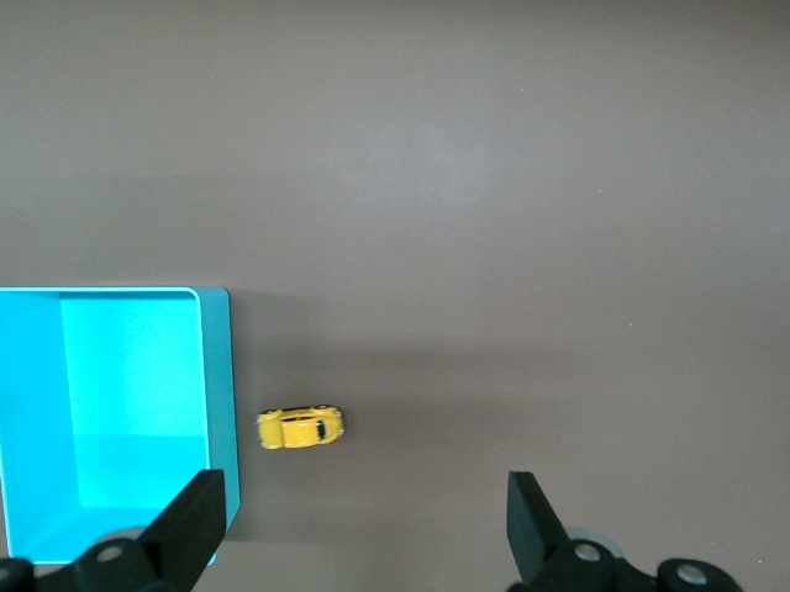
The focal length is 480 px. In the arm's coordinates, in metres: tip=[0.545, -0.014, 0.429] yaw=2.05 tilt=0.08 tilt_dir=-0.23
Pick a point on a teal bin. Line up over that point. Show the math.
Teal bin: pixel (216, 407)
Where the gripper would land: (408, 299)
Error right in the image ≈ -0.223 m
Error up in the image ≈ -0.114 m
Image right, in the arm's axes = (cos(yaw), sin(yaw)) = (cos(2.05), sin(2.05)) = (-0.461, 0.887)
Image up, in the arm's axes = (-sin(yaw), cos(yaw)) = (-0.887, -0.461)
Move = error right · image right + error up · image up = -0.223 · (-0.461, 0.887) + (-0.114) · (-0.887, -0.461) = (0.204, -0.145) m
Goal = tip + move = (0.545, -0.014) + (0.204, -0.145) = (0.749, -0.159) m
Distance to move = √(0.204² + (-0.145)²) = 0.250 m
Lined up before moving (within 0.02 m)? 0.250 ≥ 0.02, so no
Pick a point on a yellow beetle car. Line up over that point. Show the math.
Yellow beetle car: pixel (300, 427)
Where the gripper would land: (408, 299)
Error right in the image ≈ -0.127 m
Error up in the image ≈ -0.141 m
Image right, in the arm's axes = (cos(yaw), sin(yaw)) = (cos(2.05), sin(2.05)) = (-0.461, 0.887)
Image up, in the arm's axes = (-sin(yaw), cos(yaw)) = (-0.887, -0.461)
Move = error right · image right + error up · image up = -0.127 · (-0.461, 0.887) + (-0.141) · (-0.887, -0.461) = (0.184, -0.048) m
Goal = tip + move = (0.545, -0.014) + (0.184, -0.048) = (0.729, -0.062) m
Distance to move = √(0.184² + (-0.048)²) = 0.190 m
Lined up before moving (within 0.02 m)? 0.190 ≥ 0.02, so no
